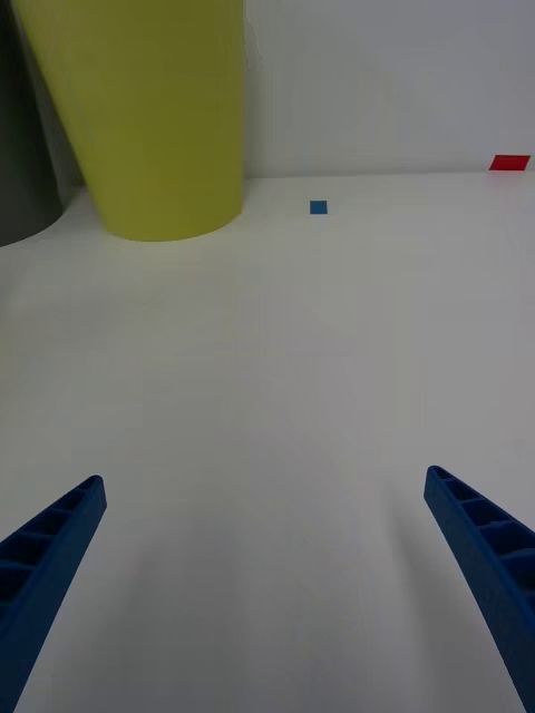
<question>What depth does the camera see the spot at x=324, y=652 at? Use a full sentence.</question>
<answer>The depth of the spot at x=324, y=652 is 16.4 centimetres.</answer>
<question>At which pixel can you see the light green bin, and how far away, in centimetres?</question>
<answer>x=155, y=123, 36.9 centimetres</answer>
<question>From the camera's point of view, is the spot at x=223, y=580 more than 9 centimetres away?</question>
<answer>Yep</answer>
